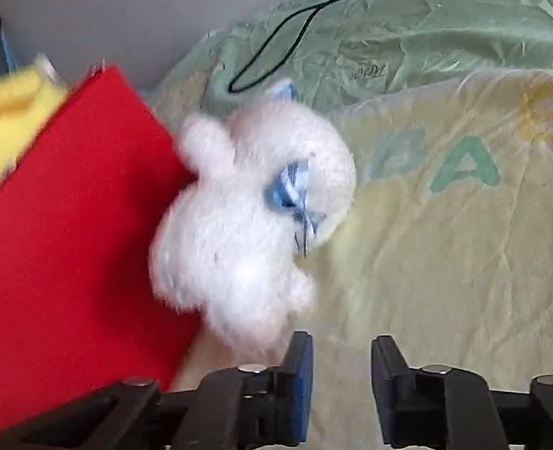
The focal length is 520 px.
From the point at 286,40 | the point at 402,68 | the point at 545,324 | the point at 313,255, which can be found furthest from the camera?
the point at 286,40

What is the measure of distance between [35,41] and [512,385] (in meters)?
1.034

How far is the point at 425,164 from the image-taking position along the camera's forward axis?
254 millimetres

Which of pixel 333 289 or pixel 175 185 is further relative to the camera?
pixel 175 185

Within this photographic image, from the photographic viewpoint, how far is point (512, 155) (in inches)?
8.75

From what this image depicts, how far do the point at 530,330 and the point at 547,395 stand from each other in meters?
0.095

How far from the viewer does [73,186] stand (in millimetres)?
227

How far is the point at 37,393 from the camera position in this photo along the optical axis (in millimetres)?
205

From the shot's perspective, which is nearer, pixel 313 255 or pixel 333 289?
pixel 333 289

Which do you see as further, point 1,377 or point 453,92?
point 453,92

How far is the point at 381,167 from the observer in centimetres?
27.5

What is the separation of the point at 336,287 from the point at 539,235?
0.091 meters

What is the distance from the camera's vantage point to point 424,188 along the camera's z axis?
0.800ft

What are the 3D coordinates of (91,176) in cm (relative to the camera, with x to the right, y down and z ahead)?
(-8.6, -2.2, 23.4)

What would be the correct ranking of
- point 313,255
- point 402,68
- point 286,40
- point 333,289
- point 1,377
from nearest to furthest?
point 1,377 < point 333,289 < point 313,255 < point 402,68 < point 286,40

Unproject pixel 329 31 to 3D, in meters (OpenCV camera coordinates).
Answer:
(0.046, -0.179, 0.465)

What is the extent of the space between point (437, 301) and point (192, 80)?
48.7cm

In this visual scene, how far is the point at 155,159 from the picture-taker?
0.857ft

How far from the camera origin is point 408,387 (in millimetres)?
100

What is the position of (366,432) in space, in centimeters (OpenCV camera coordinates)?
(3.0, 7.4, 17.5)

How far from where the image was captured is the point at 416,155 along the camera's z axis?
0.866 ft

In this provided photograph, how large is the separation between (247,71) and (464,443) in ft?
1.603

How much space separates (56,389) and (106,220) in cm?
8.1
